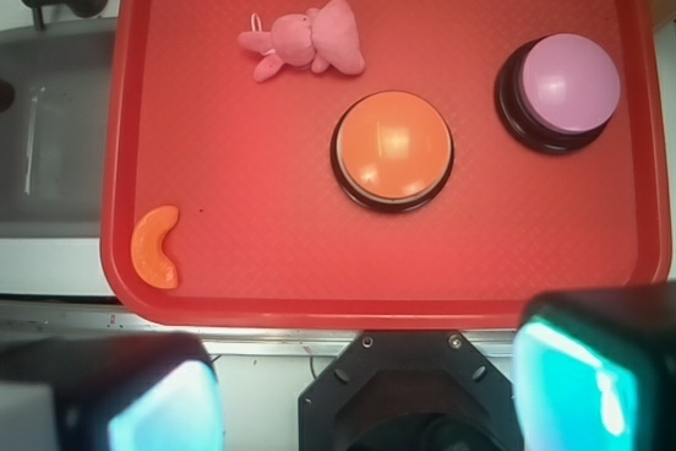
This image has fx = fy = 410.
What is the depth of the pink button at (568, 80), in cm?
28.7
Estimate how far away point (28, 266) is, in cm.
29.4
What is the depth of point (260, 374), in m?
0.290
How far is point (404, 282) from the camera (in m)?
0.293
